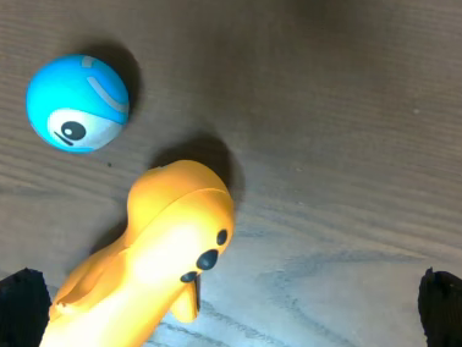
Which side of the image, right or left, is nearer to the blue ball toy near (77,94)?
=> Left
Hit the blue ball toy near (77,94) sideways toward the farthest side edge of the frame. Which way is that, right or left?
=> Right
